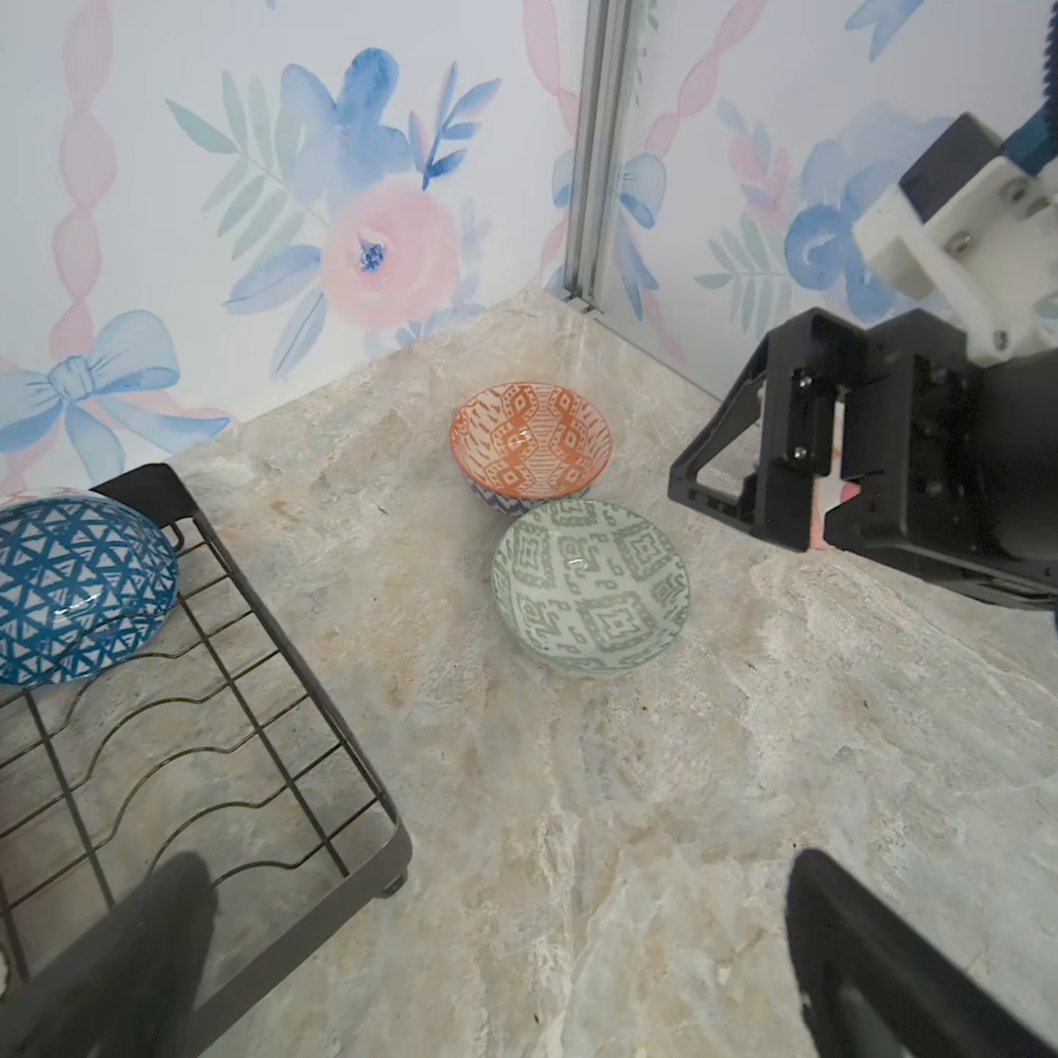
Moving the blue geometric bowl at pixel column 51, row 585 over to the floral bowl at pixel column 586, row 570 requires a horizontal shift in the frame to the right.
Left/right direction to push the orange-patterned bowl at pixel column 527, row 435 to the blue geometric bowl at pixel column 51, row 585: left.
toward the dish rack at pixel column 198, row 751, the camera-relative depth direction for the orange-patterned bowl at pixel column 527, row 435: closer
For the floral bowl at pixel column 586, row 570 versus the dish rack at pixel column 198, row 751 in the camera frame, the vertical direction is up.
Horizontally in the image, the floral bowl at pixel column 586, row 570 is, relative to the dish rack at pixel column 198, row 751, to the right.
